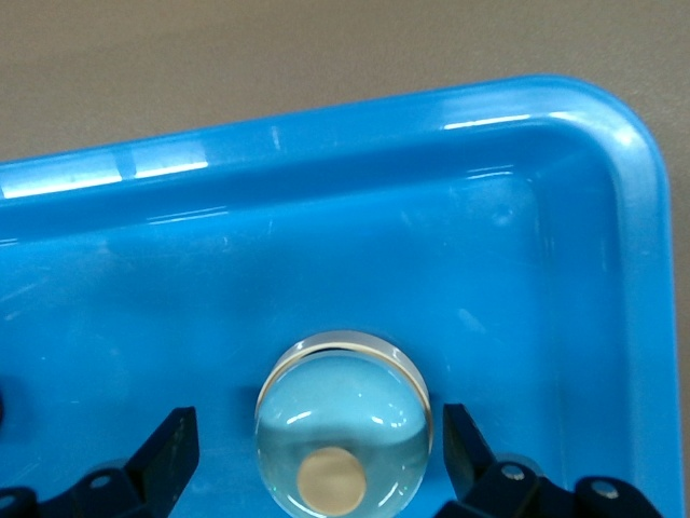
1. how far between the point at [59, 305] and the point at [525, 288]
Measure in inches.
Approximately 7.0 inches
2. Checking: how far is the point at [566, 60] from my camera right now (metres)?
Approximately 0.141 metres
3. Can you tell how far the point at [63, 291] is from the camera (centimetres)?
Approximately 16.3 centimetres
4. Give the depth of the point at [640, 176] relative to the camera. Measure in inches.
Approximately 4.5 inches
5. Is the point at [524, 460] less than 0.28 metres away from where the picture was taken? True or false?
True
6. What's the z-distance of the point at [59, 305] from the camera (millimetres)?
Approximately 163 millimetres
